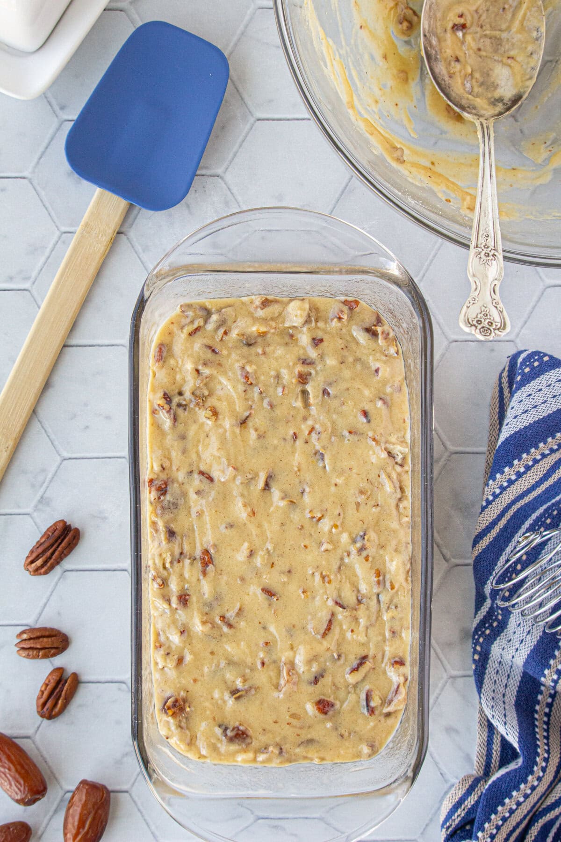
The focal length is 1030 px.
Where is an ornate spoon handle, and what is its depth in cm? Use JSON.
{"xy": [485, 250], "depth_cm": 42.6}
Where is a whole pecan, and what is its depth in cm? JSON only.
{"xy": [51, 548], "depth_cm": 51.1}
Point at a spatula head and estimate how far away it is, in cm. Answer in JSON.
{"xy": [150, 116], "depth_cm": 50.9}
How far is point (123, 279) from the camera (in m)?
0.519
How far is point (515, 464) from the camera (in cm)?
50.0
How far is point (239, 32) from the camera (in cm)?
51.5
